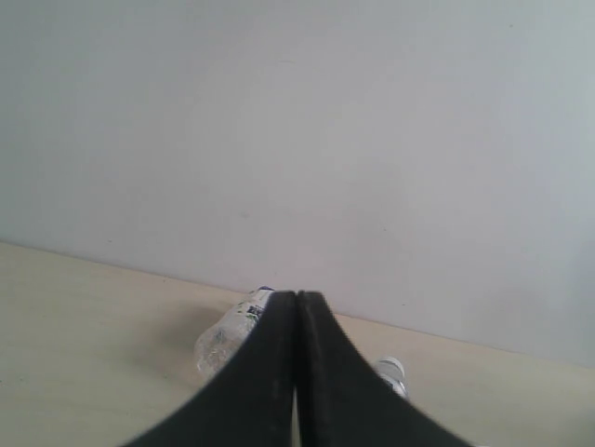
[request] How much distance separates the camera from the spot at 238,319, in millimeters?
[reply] 509 millimeters
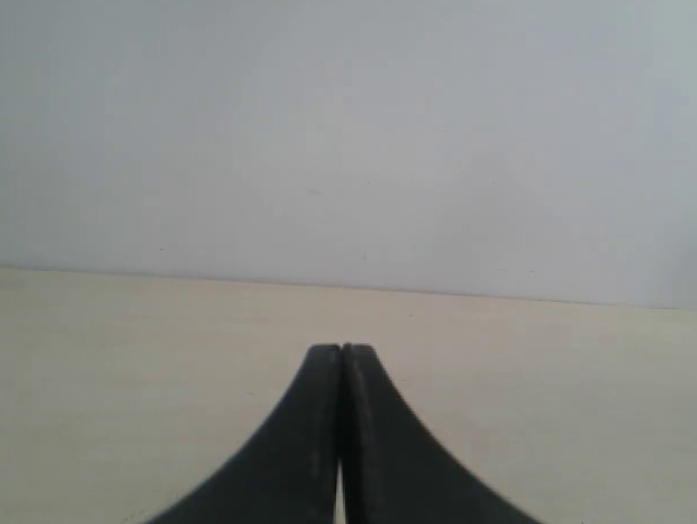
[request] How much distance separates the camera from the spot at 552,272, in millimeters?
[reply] 810 millimeters
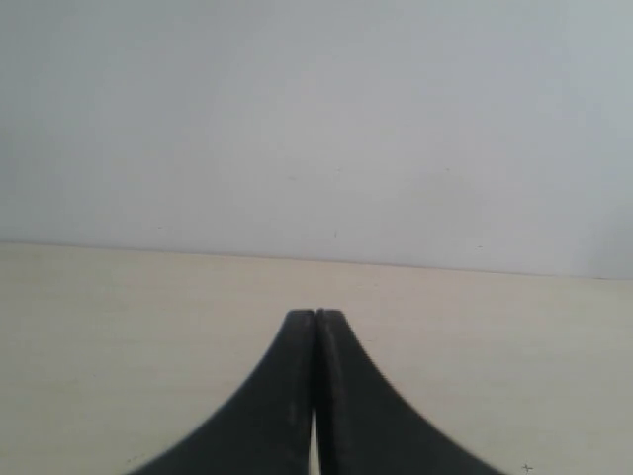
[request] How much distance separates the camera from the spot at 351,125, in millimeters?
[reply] 677 millimeters
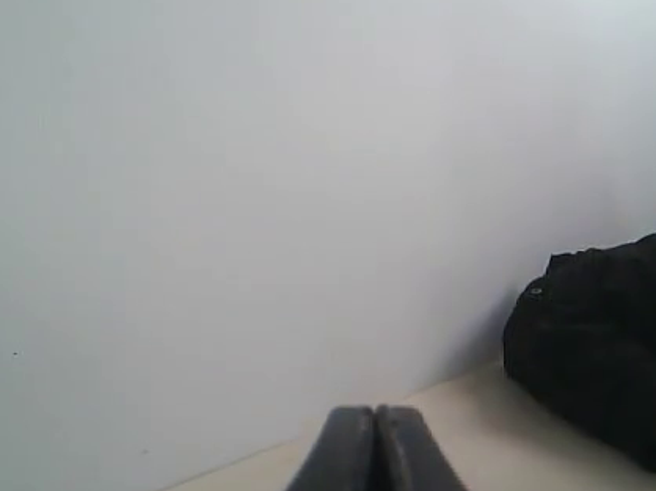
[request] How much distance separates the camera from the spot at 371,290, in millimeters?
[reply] 819 millimeters
